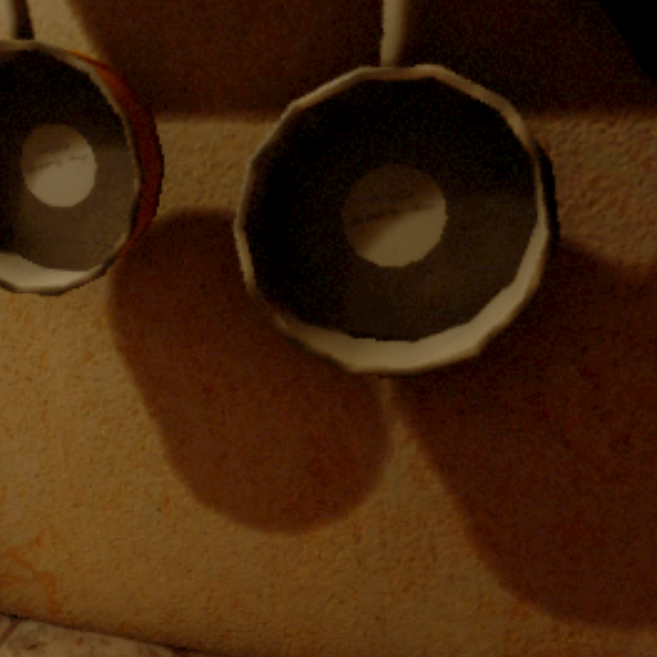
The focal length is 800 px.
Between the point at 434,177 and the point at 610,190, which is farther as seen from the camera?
the point at 610,190

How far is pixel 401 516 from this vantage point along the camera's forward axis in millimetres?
1074

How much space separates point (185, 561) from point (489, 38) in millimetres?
784

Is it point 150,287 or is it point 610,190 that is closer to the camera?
point 610,190

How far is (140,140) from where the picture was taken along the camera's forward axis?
76 cm

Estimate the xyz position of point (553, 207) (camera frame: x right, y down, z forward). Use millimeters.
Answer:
(176, -96, 708)

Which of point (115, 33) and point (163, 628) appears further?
point (163, 628)

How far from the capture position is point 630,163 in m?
0.92

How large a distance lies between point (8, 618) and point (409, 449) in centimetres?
72

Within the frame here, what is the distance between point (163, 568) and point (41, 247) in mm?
547

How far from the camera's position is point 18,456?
3.71ft

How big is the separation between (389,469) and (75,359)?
45 cm

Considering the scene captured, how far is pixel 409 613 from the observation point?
1.12 meters

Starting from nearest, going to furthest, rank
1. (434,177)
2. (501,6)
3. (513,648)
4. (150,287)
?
(434,177)
(501,6)
(150,287)
(513,648)

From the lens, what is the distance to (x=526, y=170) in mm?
783

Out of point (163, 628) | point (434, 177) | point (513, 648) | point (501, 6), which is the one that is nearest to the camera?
point (434, 177)

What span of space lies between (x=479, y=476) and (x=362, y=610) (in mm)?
265

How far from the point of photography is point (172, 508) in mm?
1119

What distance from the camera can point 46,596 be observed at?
1199mm

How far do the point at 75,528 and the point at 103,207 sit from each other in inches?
22.1

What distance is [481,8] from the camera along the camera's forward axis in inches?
35.1

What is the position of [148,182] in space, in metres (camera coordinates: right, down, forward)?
(-0.18, -0.14, 0.78)

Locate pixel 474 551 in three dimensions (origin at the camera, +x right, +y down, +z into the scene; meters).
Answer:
(0.18, 0.29, 1.07)
